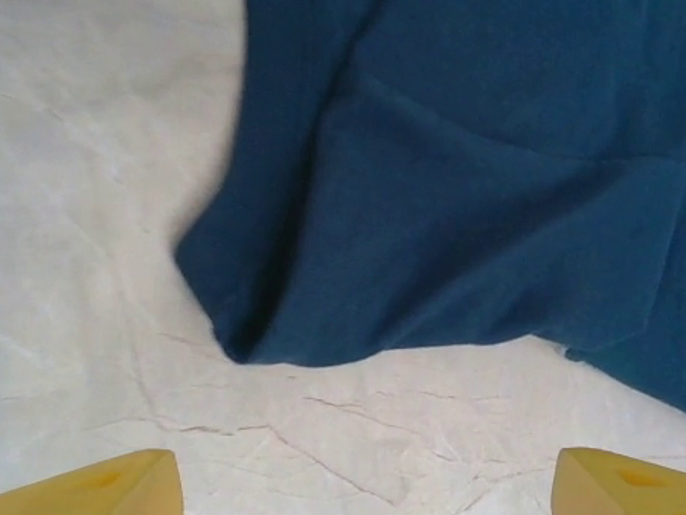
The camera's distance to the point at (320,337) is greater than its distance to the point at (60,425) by 2.6 centimeters.
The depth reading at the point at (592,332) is 23.1 centimeters.
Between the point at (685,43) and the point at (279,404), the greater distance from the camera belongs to the point at (685,43).
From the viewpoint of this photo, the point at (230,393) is 19.2 centimeters away.
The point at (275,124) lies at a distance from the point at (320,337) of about 7.1 centimeters.
